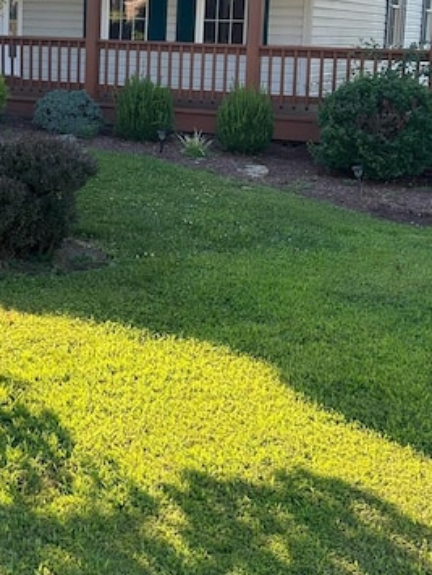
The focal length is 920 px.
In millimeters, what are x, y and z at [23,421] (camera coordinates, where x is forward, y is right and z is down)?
(4283, -885, 609)

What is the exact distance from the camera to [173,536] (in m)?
3.51

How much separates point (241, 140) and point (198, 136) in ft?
2.40

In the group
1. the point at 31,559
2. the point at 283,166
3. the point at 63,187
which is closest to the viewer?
the point at 31,559

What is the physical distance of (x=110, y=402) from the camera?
458 centimetres

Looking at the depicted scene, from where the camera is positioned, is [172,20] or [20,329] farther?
[172,20]

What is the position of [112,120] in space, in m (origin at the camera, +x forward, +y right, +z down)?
(12.88, -1.46, -2.36)

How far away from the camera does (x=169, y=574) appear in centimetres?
330

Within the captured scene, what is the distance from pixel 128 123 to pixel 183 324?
6.67 m

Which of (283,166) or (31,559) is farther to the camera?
(283,166)

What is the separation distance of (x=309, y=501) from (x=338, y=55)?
9.08 metres

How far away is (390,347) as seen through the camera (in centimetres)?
573

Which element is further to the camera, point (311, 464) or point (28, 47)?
point (28, 47)

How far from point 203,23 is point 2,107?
148 inches

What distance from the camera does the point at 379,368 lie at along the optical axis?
5348mm

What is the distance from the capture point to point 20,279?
6491 mm

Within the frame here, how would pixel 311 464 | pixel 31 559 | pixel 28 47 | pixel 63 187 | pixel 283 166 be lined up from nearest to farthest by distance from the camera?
1. pixel 31 559
2. pixel 311 464
3. pixel 63 187
4. pixel 283 166
5. pixel 28 47

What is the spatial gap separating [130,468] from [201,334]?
5.83ft

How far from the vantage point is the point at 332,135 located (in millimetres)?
10928

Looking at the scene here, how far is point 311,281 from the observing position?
22.7ft

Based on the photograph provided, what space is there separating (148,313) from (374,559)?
2.74 meters

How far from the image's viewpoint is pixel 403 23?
1891cm

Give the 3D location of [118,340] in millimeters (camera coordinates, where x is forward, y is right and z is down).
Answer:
(5430, -568, 304)
